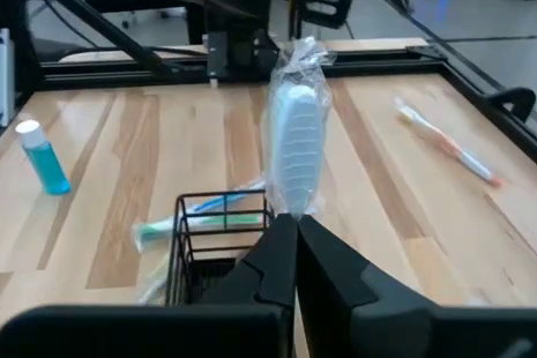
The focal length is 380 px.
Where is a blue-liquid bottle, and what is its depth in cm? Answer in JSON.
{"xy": [36, 146], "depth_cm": 39.6}
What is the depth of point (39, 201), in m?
0.430
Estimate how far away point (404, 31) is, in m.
3.341
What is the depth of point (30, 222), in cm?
40.4
